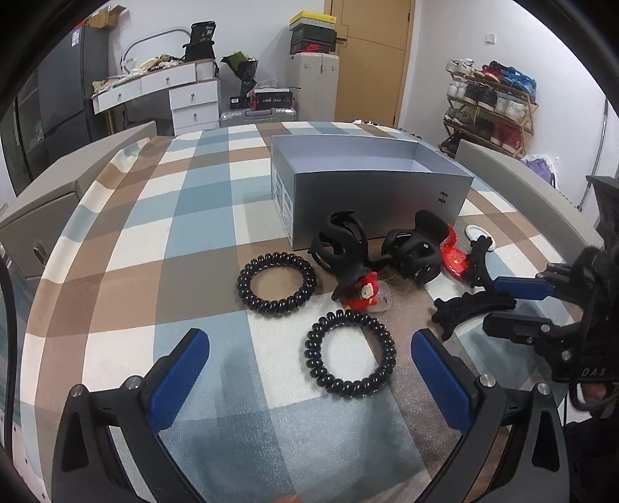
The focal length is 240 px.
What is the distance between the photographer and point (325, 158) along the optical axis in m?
0.23

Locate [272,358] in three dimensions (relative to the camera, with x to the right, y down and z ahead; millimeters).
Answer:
(-20, 51, 121)

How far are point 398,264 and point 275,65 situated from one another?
2109 mm

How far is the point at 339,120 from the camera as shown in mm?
1943

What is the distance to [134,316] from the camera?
0.13 meters

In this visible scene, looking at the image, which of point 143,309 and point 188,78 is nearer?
point 143,309

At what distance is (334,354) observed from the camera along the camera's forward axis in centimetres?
12.6

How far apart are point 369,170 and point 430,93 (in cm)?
232.1

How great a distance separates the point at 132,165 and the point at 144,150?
0.06 metres

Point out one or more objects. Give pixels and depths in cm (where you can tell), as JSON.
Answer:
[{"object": "red plush charm", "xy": [363, 296], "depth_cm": 13.4}, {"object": "checked tablecloth", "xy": [174, 231], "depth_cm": 19.2}, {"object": "black spiral hair tie", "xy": [349, 354]}, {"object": "open grey box", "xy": [371, 193], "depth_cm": 16.5}]

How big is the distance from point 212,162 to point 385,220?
265 mm

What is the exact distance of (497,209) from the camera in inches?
11.16

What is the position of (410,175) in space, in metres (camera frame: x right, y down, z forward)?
(0.077, -0.067, 0.161)

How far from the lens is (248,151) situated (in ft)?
1.13

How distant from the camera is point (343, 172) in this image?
14.7 cm

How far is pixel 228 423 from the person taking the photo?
0.306ft

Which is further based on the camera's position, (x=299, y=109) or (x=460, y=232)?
(x=299, y=109)

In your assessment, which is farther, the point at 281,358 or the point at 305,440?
the point at 281,358
